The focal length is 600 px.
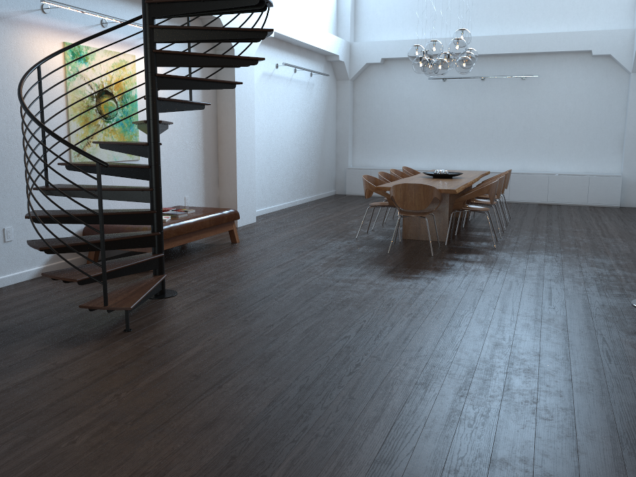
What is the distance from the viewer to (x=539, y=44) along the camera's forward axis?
1169 cm

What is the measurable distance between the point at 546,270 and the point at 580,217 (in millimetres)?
4450

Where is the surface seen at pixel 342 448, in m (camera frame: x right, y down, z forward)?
(0.11, 0.94, 2.68)

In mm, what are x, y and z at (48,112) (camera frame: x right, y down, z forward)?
(-2605, -1220, 5776)

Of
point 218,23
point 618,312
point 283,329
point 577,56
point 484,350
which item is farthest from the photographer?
point 577,56

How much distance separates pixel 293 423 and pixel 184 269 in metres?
3.50

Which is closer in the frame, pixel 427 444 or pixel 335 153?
pixel 427 444

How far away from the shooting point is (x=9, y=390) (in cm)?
327

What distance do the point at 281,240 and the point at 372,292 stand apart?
2.75 m

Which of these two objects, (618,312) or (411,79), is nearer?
(618,312)

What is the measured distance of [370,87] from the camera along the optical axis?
43.8ft

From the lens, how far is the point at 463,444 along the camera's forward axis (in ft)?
8.91

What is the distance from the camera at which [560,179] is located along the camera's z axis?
465 inches

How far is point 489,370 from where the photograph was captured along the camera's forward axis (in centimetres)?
356

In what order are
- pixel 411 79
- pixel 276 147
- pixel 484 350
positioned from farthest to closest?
pixel 411 79, pixel 276 147, pixel 484 350

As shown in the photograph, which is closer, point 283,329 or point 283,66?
point 283,329

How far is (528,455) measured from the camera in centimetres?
263

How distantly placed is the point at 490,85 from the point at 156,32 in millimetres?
9201

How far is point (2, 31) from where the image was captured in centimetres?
524

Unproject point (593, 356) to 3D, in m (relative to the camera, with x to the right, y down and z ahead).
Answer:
(1.75, 0.75, 3.80)

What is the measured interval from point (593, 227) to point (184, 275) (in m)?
6.37

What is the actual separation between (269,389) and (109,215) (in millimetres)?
2362

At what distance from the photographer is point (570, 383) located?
11.1 feet
